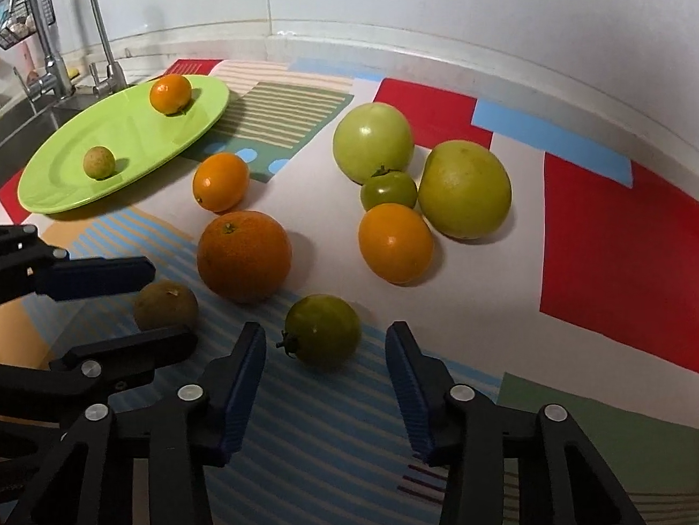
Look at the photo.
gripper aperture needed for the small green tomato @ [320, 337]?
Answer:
1.1 inches
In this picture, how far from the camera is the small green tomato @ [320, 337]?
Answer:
4.4 inches
